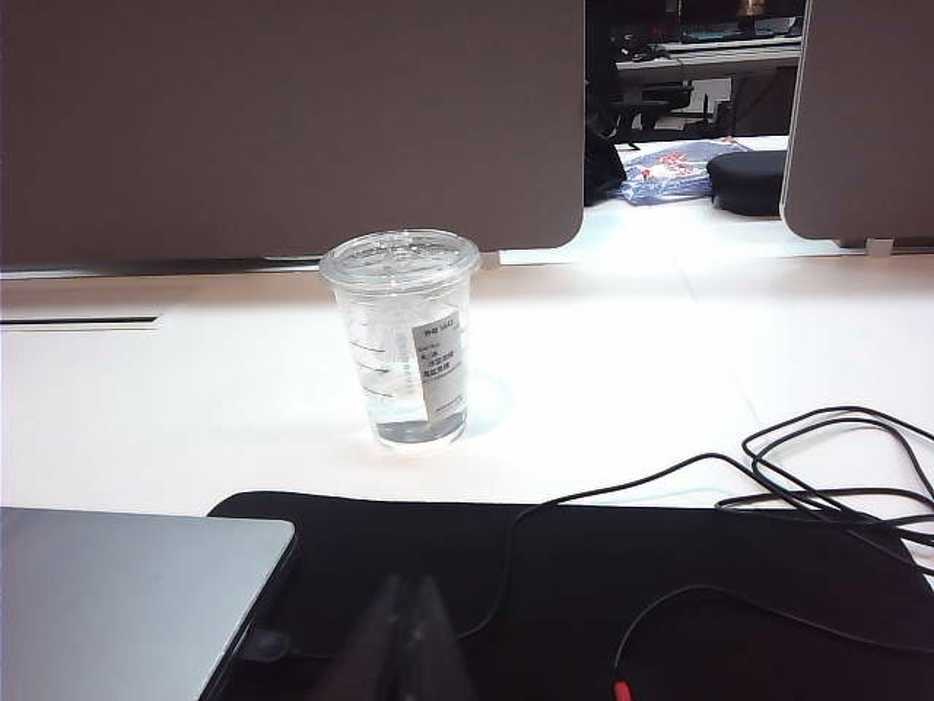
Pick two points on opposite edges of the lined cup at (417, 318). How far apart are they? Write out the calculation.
Physical size ≈ 13.5 cm
Edges: (389, 231), (456, 433)
Apparent size = sqrt((456 - 389)^2 + (433 - 231)^2) = 213 px
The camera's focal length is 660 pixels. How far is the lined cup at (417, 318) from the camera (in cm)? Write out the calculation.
Depth = focal length * physical size / apparent size = 660 * 13.5 / 213 = 41.8 cm
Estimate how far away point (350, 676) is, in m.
0.078
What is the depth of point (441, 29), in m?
0.621
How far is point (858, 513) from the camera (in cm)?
34.3
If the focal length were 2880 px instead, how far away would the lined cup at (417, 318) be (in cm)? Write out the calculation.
Depth = focal length * physical size / apparent size = 2880 * 13.5 / 213 = 182.5 cm
